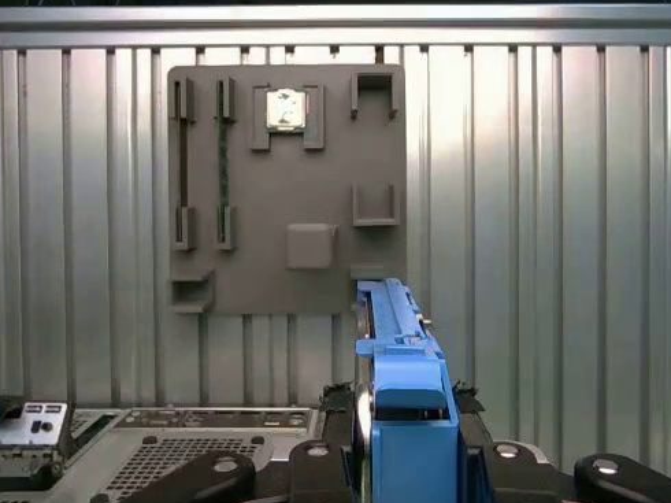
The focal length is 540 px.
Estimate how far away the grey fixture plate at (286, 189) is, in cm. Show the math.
Real size ≈ 22.4 cm
Edge pixels: (284, 65), (291, 319)
Apparent size = √((291 - 284)² + (319 - 65)²) = 254 px
Depth = focal length × real size / apparent size = 540 × 22.4 / 254 = 47.6 cm
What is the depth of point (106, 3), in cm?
127.8
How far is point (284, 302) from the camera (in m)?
0.475
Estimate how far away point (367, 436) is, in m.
0.130
